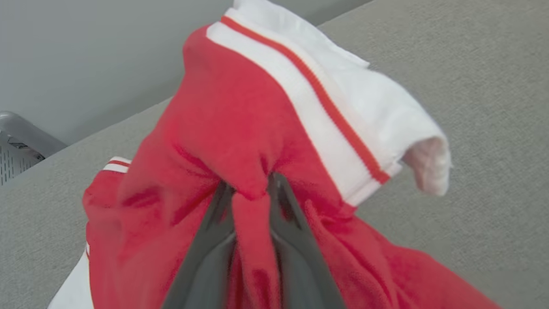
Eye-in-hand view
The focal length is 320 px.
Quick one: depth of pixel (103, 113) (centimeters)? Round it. Roughly 60 cm.
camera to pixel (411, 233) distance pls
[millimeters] I'd estimate 258 mm.
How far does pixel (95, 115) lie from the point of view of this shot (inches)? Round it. Pixel (95, 115) sits about 23 in away.
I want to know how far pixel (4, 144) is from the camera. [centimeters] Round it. 62 cm.
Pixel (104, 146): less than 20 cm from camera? no
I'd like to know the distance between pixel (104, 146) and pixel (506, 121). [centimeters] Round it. About 39 cm.
